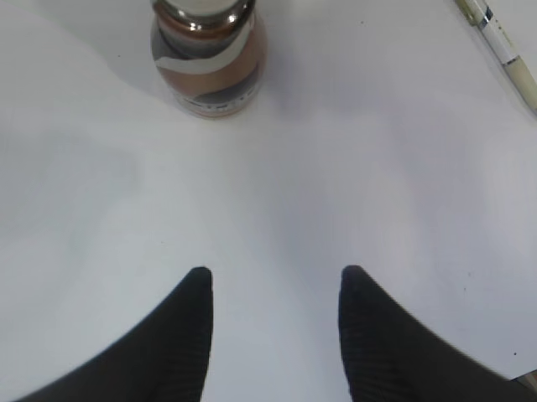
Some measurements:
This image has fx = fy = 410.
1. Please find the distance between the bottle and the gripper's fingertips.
9.6 cm
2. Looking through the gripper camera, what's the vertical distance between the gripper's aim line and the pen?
8.2 cm up
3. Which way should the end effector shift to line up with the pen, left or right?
right
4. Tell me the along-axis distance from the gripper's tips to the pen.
22.1 cm
